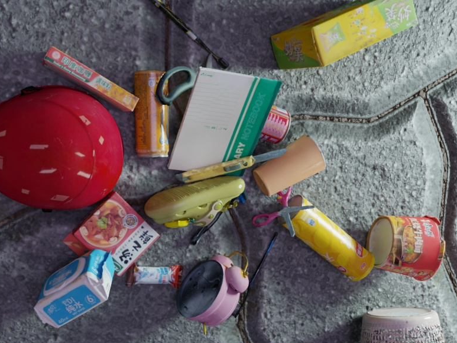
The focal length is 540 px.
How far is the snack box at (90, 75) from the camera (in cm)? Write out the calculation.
Edges: (46, 53), (135, 107)
Actual size across the line of sight: about 17.0 cm
Apparent size = sqrt((135 - 46)^2 + (107 - 53)^2) = 104 px
Distance = focal length * actual size / apparent size = 540 * 17.0 / 104 = 88.3 cm
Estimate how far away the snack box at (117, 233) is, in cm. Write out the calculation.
Edges: (77, 255), (128, 204)
Actual size across the line of sight: about 12.7 cm
Apparent size = sqrt((128 - 77)^2 + (255 - 204)^2) = 72 px
Distance = focal length * actual size / apparent size = 540 * 12.7 / 72 = 95.2 cm
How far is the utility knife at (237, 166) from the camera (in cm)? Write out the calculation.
Edges: (177, 179), (285, 153)
Actual size across the line of sight: about 20.4 cm
Apparent size = sqrt((285 - 177)^2 + (179 - 153)^2) = 111 px
Distance = focal length * actual size / apparent size = 540 * 20.4 / 111 = 99.2 cm
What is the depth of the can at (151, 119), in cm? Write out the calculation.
Edges: (150, 70), (151, 157)
Actual size across the line of sight: about 15.1 cm
Apparent size = sqrt((151 - 150)^2 + (157 - 70)^2) = 87 px
Distance = focal length * actual size / apparent size = 540 * 15.1 / 87 = 93.7 cm
